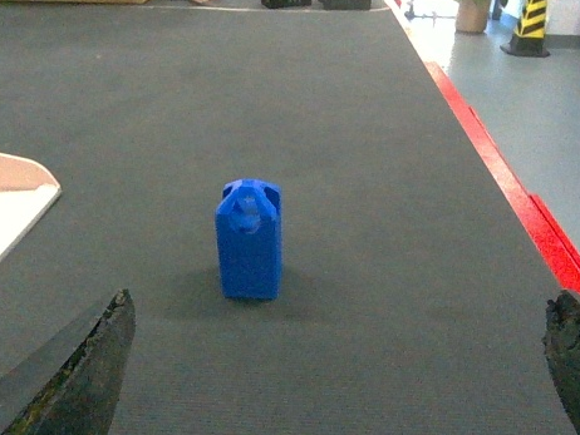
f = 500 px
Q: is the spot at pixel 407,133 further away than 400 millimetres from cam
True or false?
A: true
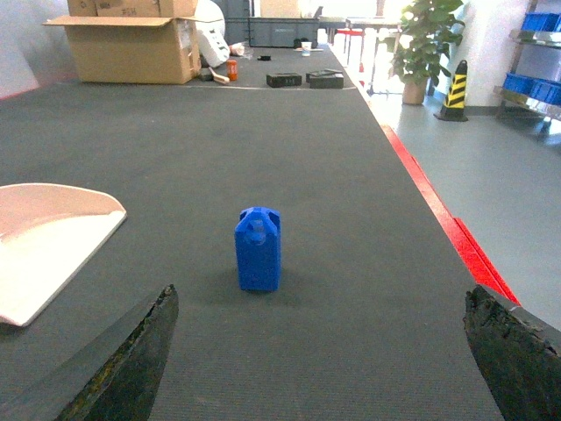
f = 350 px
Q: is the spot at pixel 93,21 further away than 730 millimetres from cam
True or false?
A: true
